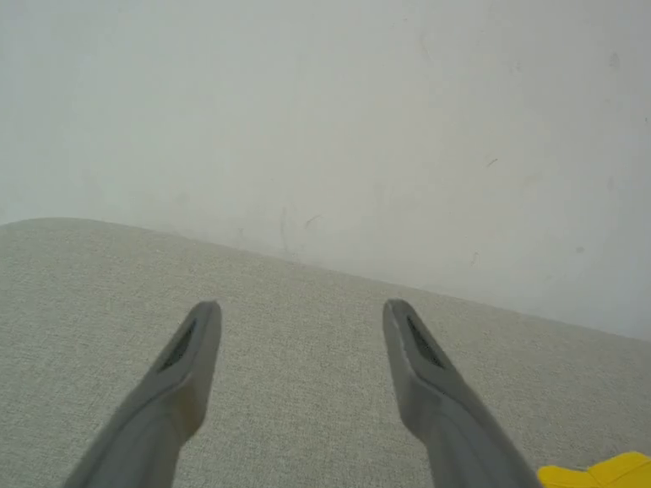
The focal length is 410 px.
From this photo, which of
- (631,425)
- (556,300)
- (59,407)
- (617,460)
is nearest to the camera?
(59,407)

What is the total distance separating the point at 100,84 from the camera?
21.19 inches

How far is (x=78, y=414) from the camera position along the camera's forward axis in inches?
8.73

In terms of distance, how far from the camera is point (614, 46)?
17.75 inches

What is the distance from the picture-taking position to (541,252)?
21.98 inches

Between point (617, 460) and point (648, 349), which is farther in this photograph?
point (648, 349)

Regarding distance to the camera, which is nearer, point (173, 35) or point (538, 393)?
point (538, 393)

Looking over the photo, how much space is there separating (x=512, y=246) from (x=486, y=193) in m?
0.09

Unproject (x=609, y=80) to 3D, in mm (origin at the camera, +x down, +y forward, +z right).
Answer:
(-179, 465, 311)

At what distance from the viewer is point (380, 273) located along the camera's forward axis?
60.3cm

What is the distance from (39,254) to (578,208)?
60.9 cm

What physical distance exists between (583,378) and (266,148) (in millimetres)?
432

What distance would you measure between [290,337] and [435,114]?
0.33 meters

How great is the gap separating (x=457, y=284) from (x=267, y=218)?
0.29 m

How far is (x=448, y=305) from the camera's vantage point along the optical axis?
0.42 meters

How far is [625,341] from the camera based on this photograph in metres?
0.43

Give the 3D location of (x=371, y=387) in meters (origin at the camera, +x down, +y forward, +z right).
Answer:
(0.101, 0.283, 0.032)

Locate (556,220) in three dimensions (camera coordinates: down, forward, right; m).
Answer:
(-0.029, 0.538, 0.296)

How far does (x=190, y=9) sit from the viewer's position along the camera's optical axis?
489 millimetres

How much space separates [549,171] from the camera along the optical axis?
0.51m

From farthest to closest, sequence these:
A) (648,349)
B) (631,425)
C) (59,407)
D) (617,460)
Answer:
(648,349) → (631,425) → (617,460) → (59,407)

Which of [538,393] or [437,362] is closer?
[437,362]

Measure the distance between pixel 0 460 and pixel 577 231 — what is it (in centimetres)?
61.5
